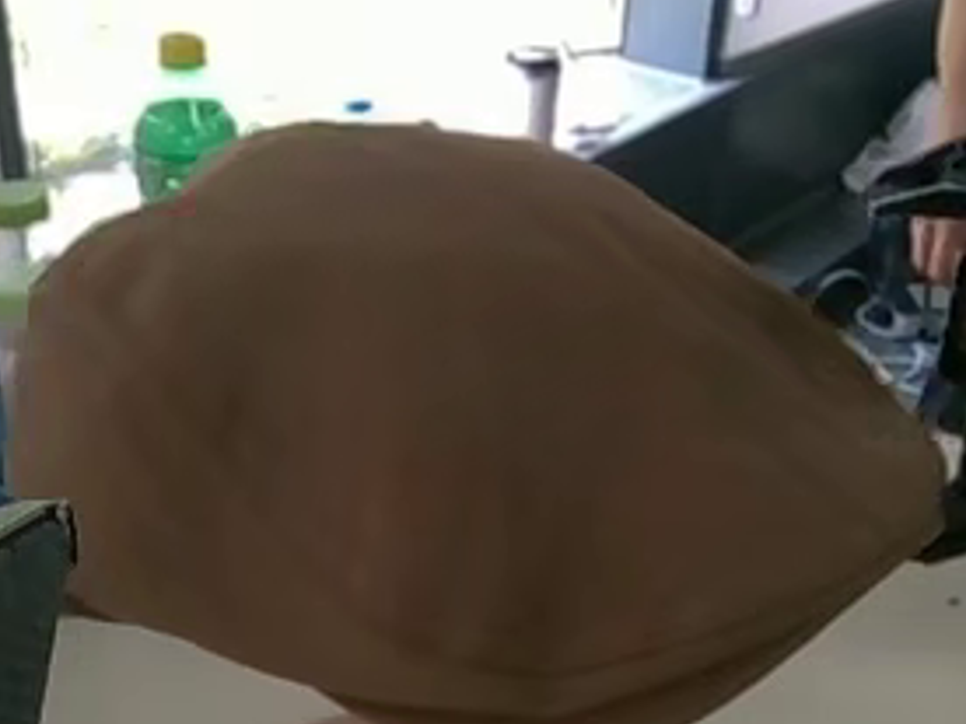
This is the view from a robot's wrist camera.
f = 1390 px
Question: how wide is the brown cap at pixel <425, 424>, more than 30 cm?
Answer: No

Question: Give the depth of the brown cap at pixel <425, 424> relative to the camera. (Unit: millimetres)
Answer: Approx. 297 mm

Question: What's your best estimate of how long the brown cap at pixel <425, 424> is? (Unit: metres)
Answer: Approx. 0.199 m

